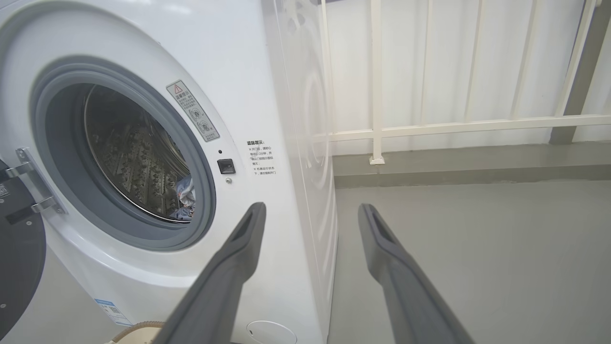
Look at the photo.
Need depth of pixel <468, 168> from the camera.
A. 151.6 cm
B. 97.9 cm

B

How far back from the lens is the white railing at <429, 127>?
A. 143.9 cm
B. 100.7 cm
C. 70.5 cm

B

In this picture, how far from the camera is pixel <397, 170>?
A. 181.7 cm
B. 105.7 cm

B

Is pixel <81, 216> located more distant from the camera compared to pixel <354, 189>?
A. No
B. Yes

A

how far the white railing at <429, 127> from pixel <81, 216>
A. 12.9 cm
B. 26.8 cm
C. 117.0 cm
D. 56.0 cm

C

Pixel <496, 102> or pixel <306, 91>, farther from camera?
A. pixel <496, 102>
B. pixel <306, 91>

A

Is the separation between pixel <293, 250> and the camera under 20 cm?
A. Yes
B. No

B

